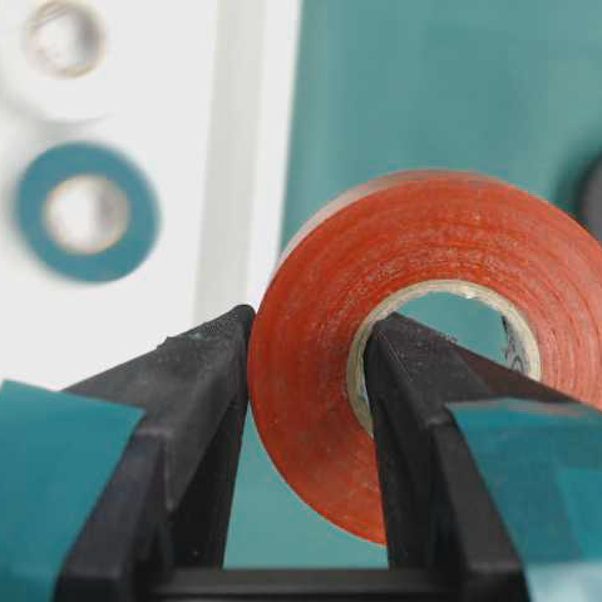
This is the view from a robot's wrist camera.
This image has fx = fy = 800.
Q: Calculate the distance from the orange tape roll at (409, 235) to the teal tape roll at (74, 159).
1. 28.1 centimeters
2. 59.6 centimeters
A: 1.
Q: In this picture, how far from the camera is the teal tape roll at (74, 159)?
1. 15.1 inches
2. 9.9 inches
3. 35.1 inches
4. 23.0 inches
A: 1.
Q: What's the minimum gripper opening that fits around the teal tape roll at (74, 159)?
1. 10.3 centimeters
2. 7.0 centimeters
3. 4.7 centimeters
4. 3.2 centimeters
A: 2.
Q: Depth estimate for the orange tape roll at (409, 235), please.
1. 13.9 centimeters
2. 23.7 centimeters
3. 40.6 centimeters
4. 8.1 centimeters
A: 1.
